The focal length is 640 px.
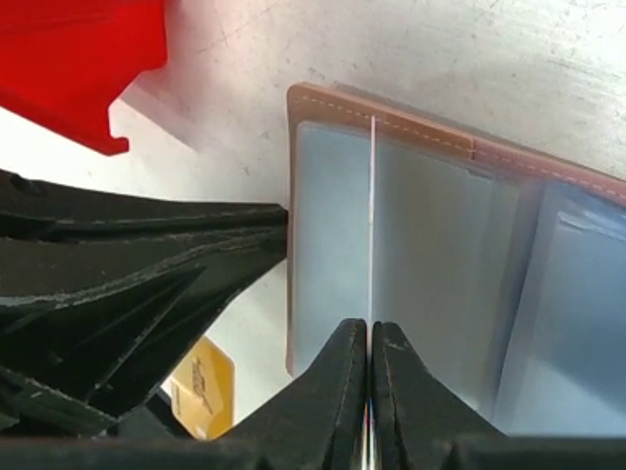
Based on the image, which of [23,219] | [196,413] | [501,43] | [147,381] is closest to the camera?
[501,43]

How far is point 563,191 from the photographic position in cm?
13.3

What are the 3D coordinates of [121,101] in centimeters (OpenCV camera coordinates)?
(-8.0, -5.6, 28.1)

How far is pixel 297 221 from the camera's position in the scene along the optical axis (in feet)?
0.655

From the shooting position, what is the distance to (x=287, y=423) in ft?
0.278

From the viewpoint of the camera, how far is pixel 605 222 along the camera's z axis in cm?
12.7

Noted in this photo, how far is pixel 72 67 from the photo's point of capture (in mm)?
212

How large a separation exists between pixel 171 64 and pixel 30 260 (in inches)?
4.45

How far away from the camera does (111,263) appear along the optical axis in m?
0.165

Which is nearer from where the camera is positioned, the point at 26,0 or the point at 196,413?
the point at 26,0

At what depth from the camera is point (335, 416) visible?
88mm

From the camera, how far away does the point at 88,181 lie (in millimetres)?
340

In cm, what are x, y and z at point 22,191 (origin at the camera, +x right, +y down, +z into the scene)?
(-7.1, -1.0, 16.5)

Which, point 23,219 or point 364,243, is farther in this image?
point 364,243

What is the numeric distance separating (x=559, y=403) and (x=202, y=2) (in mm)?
163

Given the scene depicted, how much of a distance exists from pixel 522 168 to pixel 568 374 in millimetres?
50

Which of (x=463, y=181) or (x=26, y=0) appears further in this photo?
(x=26, y=0)

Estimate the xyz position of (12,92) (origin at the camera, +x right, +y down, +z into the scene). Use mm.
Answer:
(-88, -42, 200)

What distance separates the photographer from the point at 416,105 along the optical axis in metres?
0.162

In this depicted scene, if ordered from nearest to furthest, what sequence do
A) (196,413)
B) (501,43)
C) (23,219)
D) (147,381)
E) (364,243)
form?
(501,43)
(23,219)
(364,243)
(147,381)
(196,413)

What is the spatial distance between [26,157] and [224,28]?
0.234 meters

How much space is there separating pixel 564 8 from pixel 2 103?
0.160 m
